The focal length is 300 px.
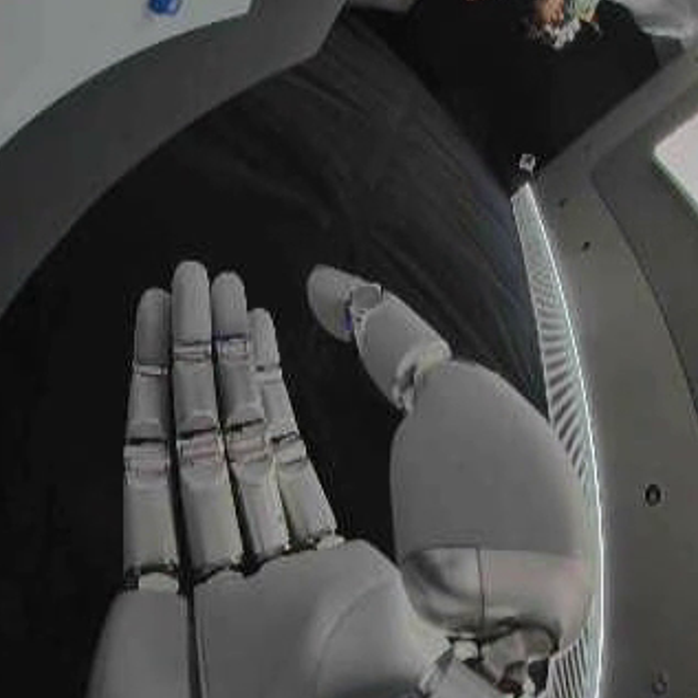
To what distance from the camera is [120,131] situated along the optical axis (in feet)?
0.691

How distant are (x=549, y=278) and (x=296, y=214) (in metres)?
1.853

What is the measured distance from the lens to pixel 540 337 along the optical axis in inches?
59.73

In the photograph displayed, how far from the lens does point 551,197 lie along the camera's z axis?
2.198m

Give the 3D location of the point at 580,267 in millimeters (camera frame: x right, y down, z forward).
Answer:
(1578, -470, 1651)

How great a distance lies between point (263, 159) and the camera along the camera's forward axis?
0.769 m

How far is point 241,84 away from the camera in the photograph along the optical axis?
0.404m

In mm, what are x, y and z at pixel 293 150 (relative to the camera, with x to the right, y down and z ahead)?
(-172, -506, 859)

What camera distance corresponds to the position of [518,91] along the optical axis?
215.1 centimetres

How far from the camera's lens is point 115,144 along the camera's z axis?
0.215 meters

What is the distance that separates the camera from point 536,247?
6.569 feet

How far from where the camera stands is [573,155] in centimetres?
215.5

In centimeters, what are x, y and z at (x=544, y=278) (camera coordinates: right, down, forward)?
(136.4, -41.1, 179.6)
